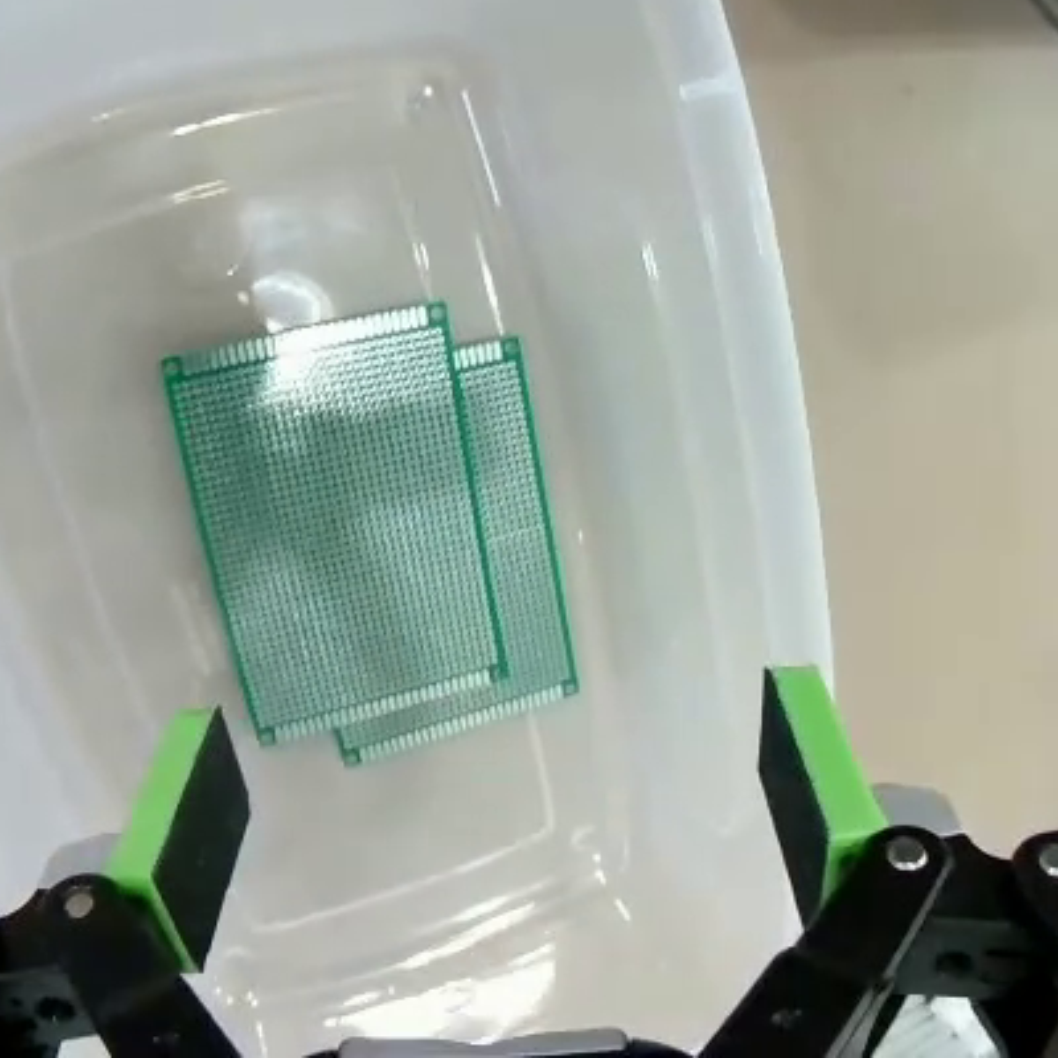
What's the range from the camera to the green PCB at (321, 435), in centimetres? approximately 27.0 centimetres
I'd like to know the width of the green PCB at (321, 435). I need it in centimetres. approximately 8.0 centimetres
